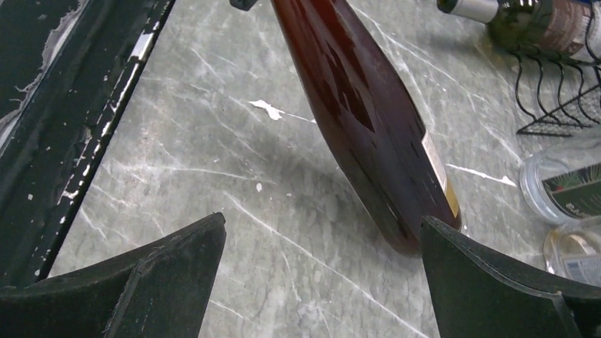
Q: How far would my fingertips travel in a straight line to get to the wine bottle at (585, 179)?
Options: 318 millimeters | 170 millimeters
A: 318 millimeters
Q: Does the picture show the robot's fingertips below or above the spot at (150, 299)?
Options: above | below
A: above
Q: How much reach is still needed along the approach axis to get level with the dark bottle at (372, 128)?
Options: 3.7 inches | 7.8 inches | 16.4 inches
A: 3.7 inches
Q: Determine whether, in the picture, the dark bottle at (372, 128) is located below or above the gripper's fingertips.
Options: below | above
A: above
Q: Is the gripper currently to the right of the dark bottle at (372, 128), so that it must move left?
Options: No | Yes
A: No
